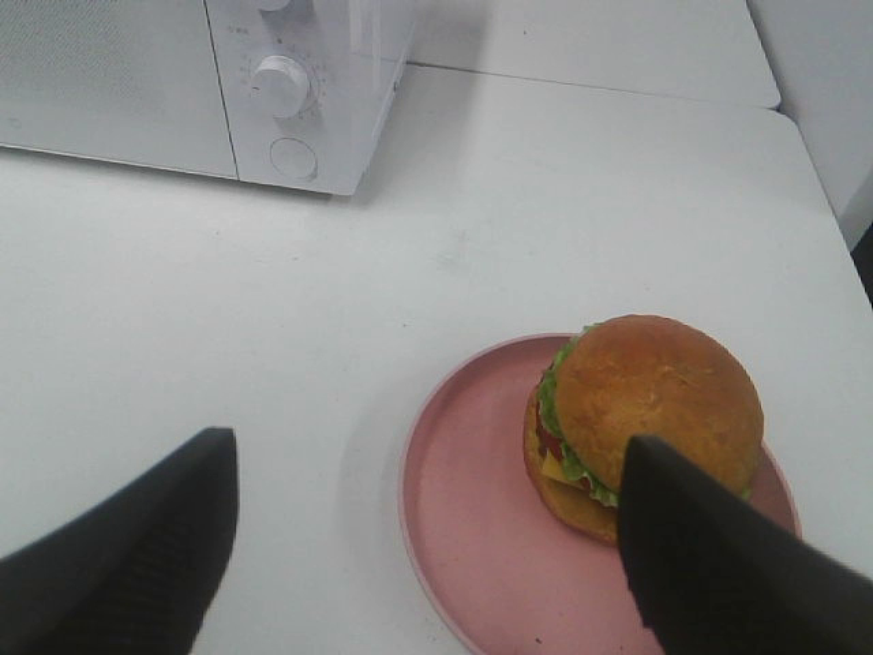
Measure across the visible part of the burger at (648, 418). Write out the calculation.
Actual size ≈ 11.8 cm
Endpoints: (525, 460), (753, 384)
Size in pixels = √((753 - 525)² + (460 - 384)²) = 240 px
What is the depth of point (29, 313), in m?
0.455
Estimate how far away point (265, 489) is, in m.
0.375
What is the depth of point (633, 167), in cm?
59.3
